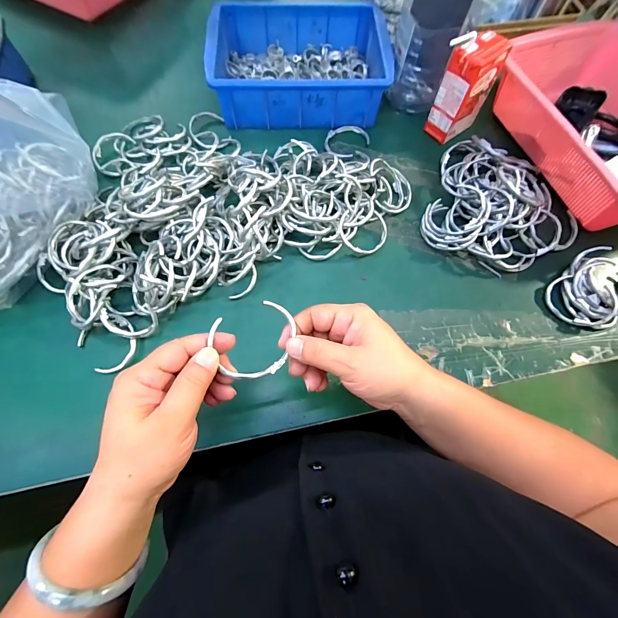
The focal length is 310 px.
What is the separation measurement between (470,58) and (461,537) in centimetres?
46.7

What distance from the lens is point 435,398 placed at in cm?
23.4

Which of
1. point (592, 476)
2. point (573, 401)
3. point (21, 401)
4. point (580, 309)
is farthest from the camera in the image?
point (573, 401)

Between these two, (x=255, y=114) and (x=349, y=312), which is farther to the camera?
(x=255, y=114)

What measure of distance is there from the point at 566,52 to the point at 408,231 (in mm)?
360

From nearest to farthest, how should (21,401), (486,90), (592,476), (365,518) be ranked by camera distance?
1. (365,518)
2. (592,476)
3. (21,401)
4. (486,90)

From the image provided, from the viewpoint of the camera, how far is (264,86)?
1.329 feet

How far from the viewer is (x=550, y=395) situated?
1.028 meters

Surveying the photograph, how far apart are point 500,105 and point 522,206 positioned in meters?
0.189

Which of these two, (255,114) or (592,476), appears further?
(255,114)

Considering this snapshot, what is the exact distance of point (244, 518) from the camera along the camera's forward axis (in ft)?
0.640

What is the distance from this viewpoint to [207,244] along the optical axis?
1.096 feet

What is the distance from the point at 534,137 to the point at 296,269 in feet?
1.234

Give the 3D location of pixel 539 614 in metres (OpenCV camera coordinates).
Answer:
(0.098, 0.131, 0.134)

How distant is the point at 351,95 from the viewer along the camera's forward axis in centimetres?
42.0

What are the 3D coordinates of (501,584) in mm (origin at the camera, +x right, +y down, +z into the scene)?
(89, 128, 145)

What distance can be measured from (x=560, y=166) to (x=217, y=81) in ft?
1.475

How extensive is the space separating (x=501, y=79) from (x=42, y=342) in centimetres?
66.6

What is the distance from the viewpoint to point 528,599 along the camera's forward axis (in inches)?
5.49

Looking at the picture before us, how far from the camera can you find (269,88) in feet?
1.338

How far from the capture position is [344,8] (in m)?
0.460

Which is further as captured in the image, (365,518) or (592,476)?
(592,476)

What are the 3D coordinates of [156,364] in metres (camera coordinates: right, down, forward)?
(-0.100, 0.037, 0.206)
